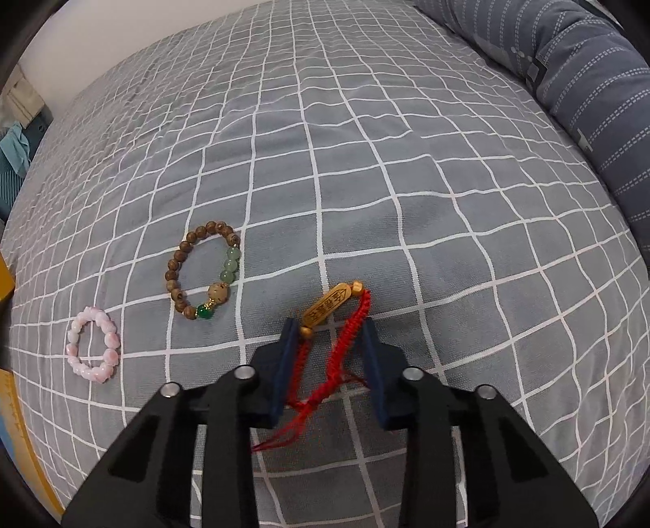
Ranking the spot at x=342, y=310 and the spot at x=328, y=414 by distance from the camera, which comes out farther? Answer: The farther one is the spot at x=342, y=310.
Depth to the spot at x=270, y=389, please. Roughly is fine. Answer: Around 7 cm.
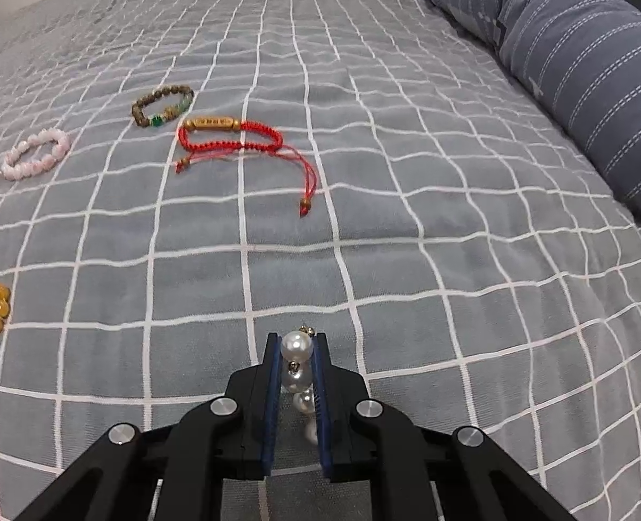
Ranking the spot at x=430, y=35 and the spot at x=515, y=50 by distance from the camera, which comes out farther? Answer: The farther one is the spot at x=430, y=35.
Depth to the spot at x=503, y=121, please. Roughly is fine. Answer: Around 28 cm.
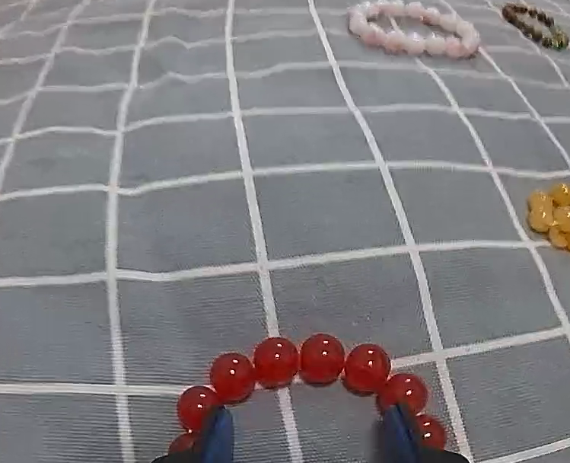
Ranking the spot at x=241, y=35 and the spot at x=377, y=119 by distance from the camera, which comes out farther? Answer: The farther one is the spot at x=241, y=35.
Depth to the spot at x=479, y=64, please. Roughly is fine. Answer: Around 24 cm.
